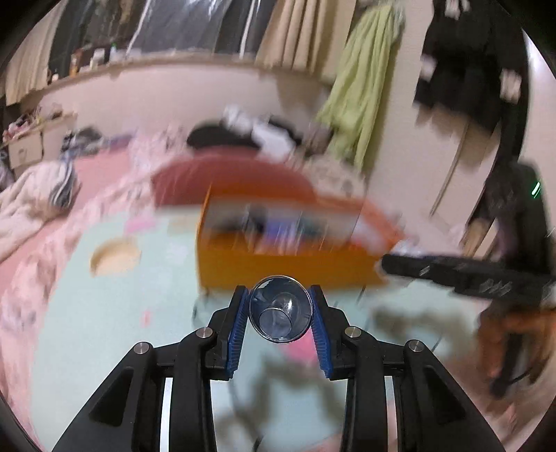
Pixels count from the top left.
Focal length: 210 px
Looking at this photo, what's the depth of point (399, 141)?
1) 50 cm
2) 85 cm

2

Is the camera more than 300 cm away from point (285, 134)?
1) No
2) Yes

1

Estimate the true distance between point (229, 256) and point (399, 141).
1) 222 cm
2) 104 cm

2

Work out whether point (131, 143) or point (209, 329) is the more distant one.
1) point (131, 143)
2) point (209, 329)

1

is point (229, 256) closer than 30 cm to the camera
1) No
2) Yes

2

